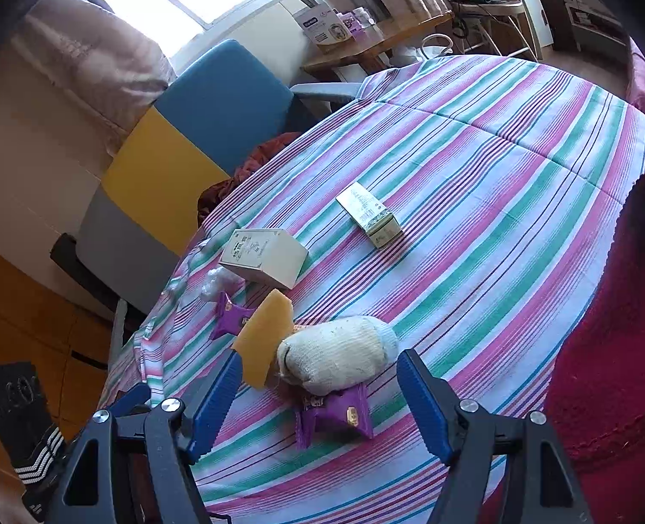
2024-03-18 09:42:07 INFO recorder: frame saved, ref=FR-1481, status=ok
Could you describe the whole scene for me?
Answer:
A striped cloth in pink, green, blue and white covers a surface holding two small boxes, some purple packets, a yellow piece and a rolled pale cloth item. A gripper with blue pads reaches in from the bottom edge. Behind it are a blue, yellow and grey chair, a window and a wooden table.
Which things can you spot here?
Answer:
I can see two small boxes, purple wrapped packets, a yellow sponge-like piece, a rolled pale cloth item, a striped cloth, a chair and black gripper jaws with blue pads.
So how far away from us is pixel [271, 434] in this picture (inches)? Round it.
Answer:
8 inches
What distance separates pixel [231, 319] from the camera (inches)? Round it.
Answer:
11 inches
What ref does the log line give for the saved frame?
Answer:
The log line gives the ref as FR-1481.
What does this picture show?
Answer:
It shows a gripper reaching towards a few small items on a colourful striped cloth in a room.
